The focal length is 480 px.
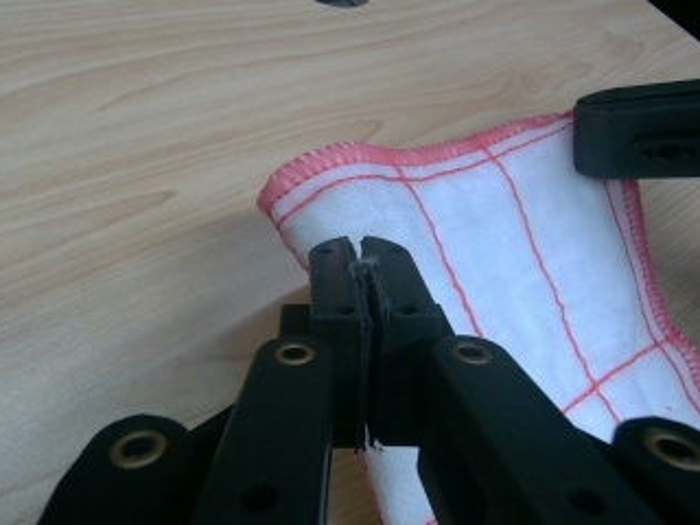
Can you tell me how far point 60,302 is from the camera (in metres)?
0.13

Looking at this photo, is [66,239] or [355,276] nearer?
[355,276]

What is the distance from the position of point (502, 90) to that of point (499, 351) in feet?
0.70

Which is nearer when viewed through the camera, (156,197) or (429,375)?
(429,375)

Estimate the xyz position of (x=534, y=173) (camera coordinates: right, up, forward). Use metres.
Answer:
(0.063, 0.031, 0.169)

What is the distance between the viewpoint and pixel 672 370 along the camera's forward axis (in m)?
0.18

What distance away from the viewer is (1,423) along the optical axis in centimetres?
11.2

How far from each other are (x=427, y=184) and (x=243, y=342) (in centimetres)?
7.1

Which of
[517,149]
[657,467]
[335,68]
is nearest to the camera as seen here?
[657,467]

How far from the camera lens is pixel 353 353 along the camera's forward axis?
80mm

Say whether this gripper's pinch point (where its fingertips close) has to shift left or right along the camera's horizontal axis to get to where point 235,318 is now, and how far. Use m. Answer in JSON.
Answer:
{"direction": "left", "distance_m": 0.036}

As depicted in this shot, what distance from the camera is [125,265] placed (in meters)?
0.14

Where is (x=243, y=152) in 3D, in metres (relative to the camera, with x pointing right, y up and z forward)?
(-0.041, 0.043, 0.182)

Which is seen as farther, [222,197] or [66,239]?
[222,197]

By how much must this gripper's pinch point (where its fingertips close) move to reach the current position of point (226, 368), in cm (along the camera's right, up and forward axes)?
(-3.6, -2.4, 2.3)

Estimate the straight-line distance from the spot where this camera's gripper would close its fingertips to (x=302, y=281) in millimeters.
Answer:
49

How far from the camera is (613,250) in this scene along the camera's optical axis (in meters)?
0.18

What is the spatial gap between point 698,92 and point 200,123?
165 millimetres

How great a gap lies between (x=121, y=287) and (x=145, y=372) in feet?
0.09

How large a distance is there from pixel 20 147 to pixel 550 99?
24.9 cm

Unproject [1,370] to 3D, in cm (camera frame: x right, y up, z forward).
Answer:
(-9.3, -2.9, 11.8)

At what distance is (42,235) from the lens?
0.461ft

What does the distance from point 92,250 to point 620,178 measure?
0.17 metres

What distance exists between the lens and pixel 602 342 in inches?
7.05

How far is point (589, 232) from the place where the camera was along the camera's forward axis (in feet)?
0.58

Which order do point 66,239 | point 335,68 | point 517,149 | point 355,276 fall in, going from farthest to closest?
point 335,68
point 517,149
point 66,239
point 355,276

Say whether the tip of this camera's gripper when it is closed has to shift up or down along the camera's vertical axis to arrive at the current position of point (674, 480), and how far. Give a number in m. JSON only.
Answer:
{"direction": "down", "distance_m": 0.016}
